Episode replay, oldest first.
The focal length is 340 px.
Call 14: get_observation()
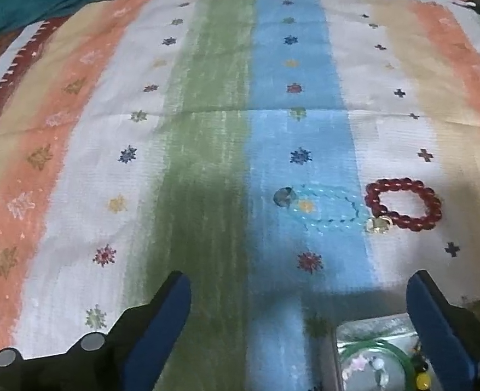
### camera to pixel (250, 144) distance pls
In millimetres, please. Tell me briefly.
I'd estimate 358 millimetres.

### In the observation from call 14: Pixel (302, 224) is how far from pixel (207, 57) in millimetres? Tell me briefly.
About 285 millimetres apart.

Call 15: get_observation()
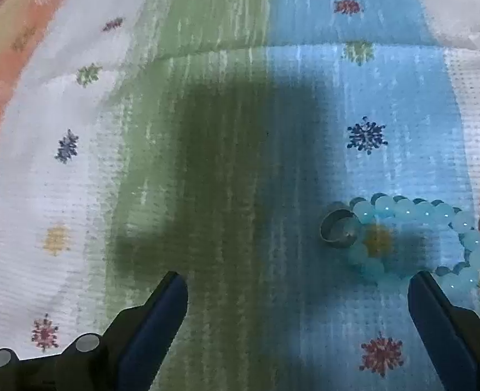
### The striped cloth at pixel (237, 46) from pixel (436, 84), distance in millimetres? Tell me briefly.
It comes to 131 millimetres.

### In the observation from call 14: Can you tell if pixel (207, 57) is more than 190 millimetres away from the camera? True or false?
true

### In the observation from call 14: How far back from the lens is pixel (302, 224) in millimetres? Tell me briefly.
Estimated at 304 millimetres.

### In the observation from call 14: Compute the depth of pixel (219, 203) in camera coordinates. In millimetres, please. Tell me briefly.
The depth is 318 millimetres.

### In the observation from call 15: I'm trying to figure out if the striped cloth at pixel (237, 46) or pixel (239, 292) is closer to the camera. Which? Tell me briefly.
Looks like pixel (239, 292).

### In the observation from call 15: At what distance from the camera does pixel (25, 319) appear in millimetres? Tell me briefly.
Maybe 169 millimetres.

